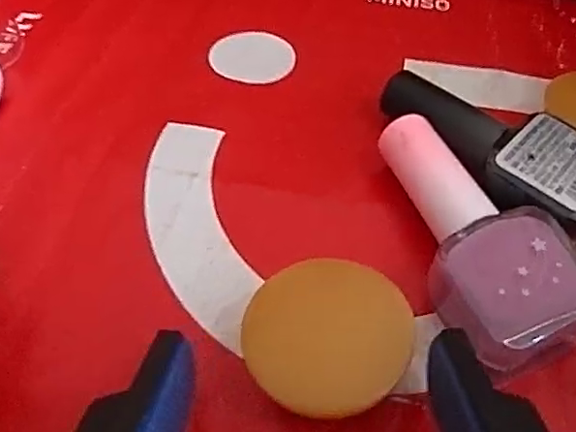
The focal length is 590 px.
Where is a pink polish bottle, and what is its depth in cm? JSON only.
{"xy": [492, 243], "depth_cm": 13.5}
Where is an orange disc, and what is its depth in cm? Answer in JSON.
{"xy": [327, 336], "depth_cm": 12.4}
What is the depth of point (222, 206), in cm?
16.9
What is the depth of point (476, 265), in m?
0.13
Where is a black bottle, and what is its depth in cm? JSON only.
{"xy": [521, 141], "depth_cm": 15.7}
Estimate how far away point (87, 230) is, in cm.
16.4
